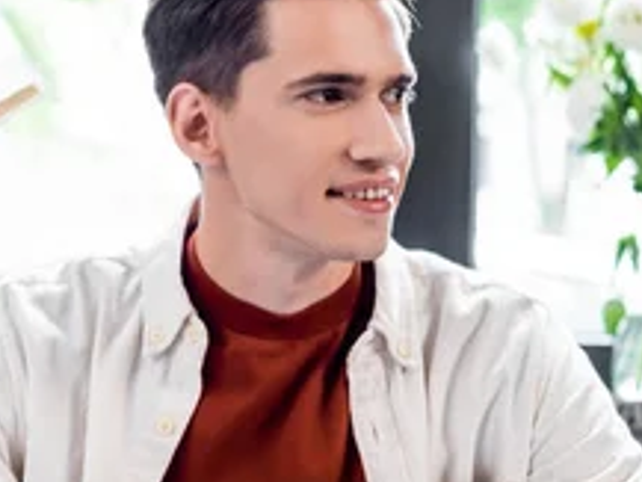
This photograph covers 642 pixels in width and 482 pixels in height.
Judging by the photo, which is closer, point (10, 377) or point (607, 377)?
point (10, 377)

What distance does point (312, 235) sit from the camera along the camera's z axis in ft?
6.10

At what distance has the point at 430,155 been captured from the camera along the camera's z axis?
3.02 meters

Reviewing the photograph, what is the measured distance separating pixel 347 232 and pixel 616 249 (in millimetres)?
1065

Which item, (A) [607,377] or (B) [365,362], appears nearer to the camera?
(B) [365,362]

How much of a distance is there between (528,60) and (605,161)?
30cm

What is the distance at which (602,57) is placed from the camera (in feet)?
9.09

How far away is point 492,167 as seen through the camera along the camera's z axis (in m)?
3.06

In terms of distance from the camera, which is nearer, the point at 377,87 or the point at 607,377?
the point at 377,87

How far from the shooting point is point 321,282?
6.33 feet

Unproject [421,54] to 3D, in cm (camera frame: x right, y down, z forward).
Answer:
(13, -25, 302)

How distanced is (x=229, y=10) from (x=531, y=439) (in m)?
0.45

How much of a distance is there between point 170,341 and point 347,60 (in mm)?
278

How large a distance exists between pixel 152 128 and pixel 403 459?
1349 millimetres

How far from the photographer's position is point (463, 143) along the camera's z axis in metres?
3.02

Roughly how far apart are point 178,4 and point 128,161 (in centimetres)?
111

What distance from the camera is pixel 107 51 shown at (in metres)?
3.10

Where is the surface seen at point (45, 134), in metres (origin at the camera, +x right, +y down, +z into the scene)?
(-0.38, -0.15, 3.08)

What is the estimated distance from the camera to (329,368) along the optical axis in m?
1.90

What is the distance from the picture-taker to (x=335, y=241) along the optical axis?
6.06 feet

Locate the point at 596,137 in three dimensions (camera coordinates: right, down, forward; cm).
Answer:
(34, -13, 280)
